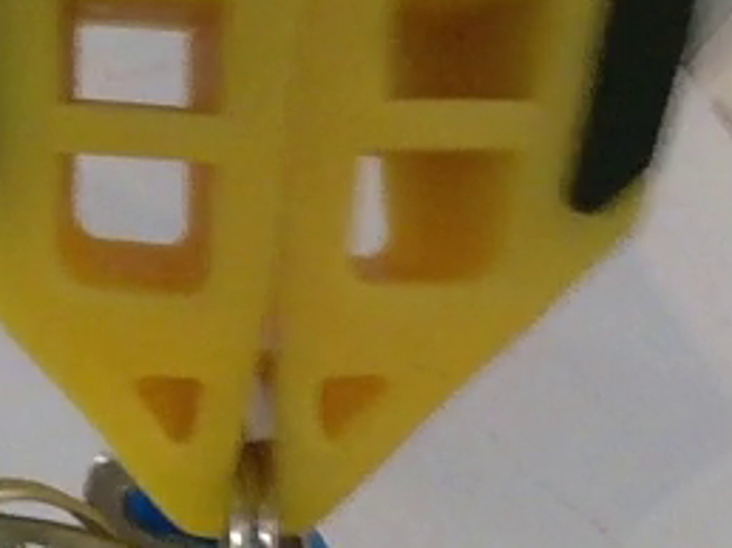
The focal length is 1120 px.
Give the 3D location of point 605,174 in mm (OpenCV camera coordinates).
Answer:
(16, -7, 77)

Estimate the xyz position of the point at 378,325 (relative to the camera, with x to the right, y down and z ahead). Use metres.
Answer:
(0.001, 0.004, 0.079)

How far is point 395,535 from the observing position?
347 millimetres

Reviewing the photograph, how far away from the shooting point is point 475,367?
82mm

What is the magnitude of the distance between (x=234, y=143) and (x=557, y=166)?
0.86 inches

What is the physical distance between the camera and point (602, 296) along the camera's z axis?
1.709 ft

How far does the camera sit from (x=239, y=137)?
0.229 feet

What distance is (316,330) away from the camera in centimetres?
7.8

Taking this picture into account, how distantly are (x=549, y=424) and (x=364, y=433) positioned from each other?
35.6 cm

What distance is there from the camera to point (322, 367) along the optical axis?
80mm

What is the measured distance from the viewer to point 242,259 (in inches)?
2.90

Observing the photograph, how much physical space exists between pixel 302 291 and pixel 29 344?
0.75 inches

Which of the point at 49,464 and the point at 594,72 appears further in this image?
the point at 49,464

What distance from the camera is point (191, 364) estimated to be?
77 millimetres

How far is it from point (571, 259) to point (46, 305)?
3.6 cm

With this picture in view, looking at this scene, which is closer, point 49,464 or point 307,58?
point 307,58

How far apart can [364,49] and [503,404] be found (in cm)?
36.2

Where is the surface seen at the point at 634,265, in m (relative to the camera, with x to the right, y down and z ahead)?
(0.128, -0.005, 0.560)

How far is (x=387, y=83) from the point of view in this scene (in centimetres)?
7.2
